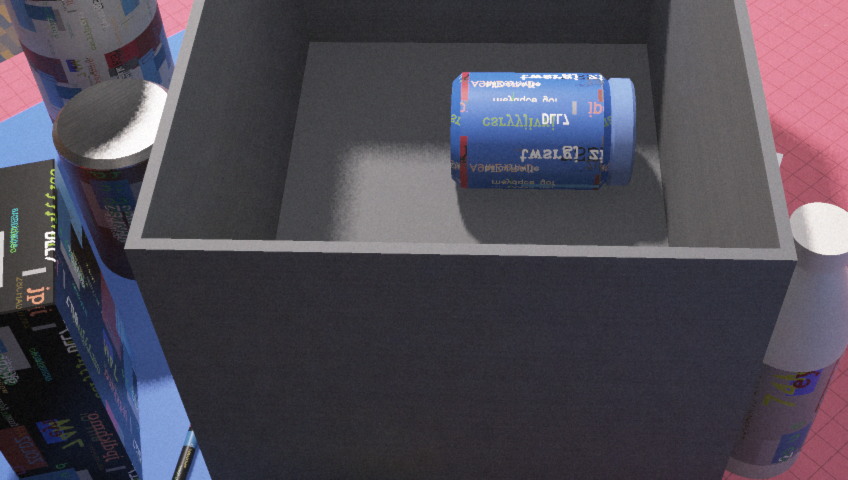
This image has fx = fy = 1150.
[INFO] estimated depth of the bottle at x=798, y=347 (cm): 52.4
[INFO] viewer distance to the jar at x=542, y=131 (cm): 69.7
[INFO] camera-to-pixel x=141, y=18 distance (cm): 69.6
[INFO] pixel x=482, y=362 distance to camera (cm): 49.9
[INFO] pixel x=92, y=208 compared to pixel x=415, y=27, nearer: pixel x=92, y=208
[INFO] pixel x=507, y=193 distance to camera (cm): 75.1
[INFO] pixel x=187, y=383 distance from lens (cm): 52.5
[INFO] pixel x=536, y=62 camera range (cm): 83.1
